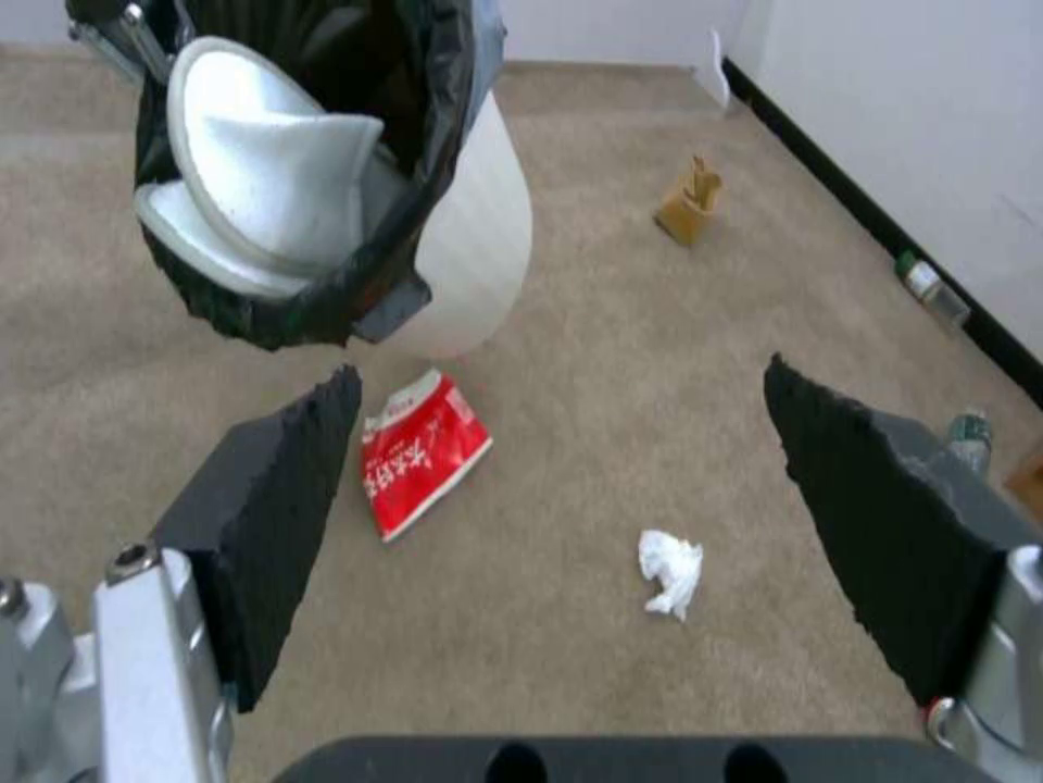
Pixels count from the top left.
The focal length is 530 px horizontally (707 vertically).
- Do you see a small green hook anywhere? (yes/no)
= No.
